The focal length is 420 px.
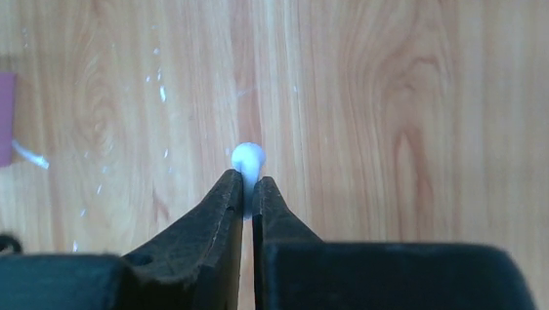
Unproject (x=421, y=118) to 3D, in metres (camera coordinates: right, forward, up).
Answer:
(0.085, 0.243, 0.021)

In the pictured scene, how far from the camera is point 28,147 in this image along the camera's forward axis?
0.921 feet

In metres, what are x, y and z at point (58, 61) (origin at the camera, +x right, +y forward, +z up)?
(-0.142, 0.267, 0.061)

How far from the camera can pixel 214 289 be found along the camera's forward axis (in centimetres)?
6.6

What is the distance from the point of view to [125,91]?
0.264 metres

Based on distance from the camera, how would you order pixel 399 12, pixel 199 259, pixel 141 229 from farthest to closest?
pixel 141 229 → pixel 399 12 → pixel 199 259

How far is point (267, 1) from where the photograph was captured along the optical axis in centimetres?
24.3

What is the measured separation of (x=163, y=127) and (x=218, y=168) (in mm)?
44

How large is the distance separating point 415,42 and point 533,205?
0.377 feet

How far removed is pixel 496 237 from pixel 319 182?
0.351 ft

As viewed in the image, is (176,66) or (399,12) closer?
(399,12)

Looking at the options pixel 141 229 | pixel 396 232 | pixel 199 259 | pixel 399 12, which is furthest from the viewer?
pixel 141 229

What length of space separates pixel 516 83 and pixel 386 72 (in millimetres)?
71

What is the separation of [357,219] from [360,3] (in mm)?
128

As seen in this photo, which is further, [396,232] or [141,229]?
[141,229]

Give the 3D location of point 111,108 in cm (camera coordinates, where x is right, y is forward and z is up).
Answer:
(-10.5, 26.8, 3.0)

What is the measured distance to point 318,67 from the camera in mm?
246

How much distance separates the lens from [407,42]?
0.775ft

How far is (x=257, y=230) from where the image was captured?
0.320ft

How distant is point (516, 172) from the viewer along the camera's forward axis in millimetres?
241

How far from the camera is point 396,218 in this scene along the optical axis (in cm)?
25.5

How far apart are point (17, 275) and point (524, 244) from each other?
0.897 ft

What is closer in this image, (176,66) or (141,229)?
(176,66)
